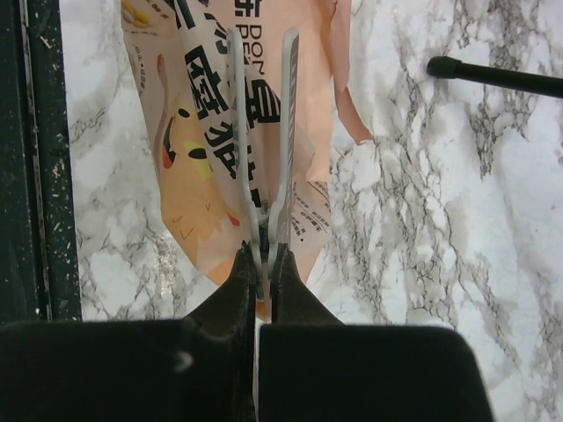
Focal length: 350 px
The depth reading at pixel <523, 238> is 33.9cm.
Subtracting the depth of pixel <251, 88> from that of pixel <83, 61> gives 13.9cm.
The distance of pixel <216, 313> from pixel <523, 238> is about 36.1cm.
